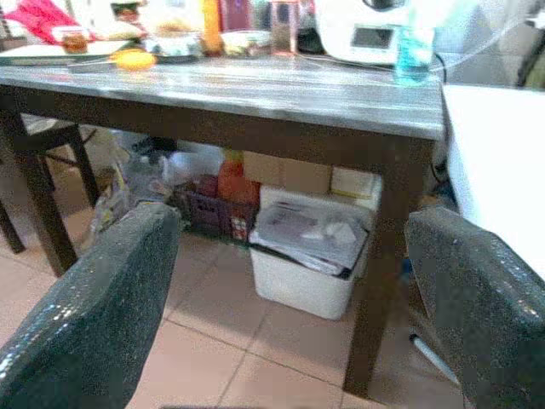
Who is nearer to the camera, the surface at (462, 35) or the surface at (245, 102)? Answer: That would be the surface at (245, 102).
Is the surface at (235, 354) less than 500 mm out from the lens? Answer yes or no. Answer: No.
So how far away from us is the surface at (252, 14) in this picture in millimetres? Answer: The surface at (252, 14) sits about 1058 mm away.
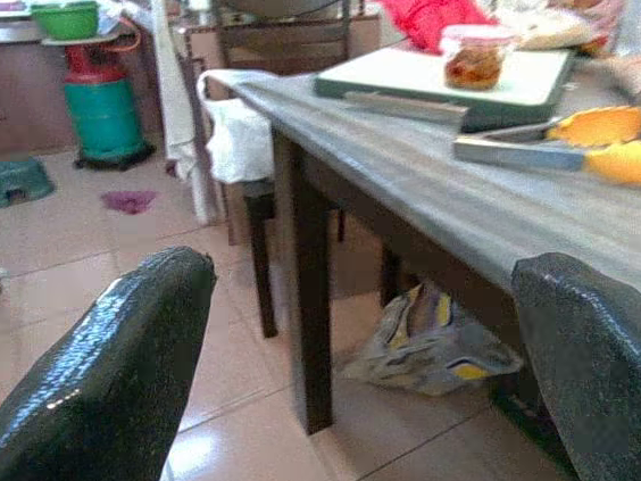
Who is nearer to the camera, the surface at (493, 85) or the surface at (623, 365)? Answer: That would be the surface at (623, 365).
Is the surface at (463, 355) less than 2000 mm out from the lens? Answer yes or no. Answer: Yes.
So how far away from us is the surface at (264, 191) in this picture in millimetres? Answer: The surface at (264, 191) sits about 978 mm away.
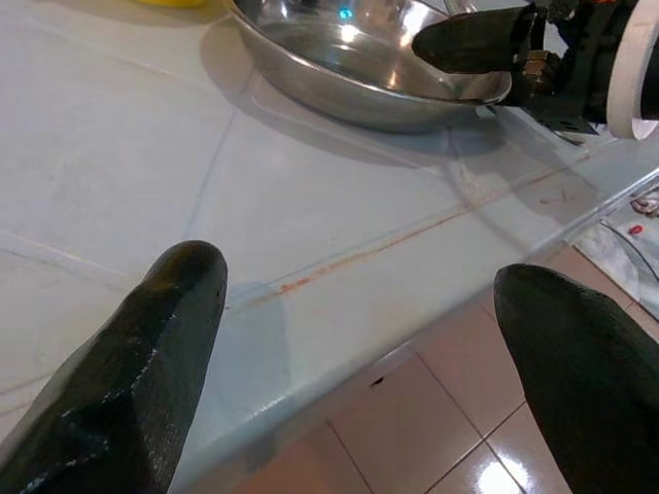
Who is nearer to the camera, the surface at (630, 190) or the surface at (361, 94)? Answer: That would be the surface at (361, 94).
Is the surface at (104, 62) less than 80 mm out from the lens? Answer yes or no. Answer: No.
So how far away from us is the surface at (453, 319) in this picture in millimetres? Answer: The surface at (453, 319) sits about 164 mm away.
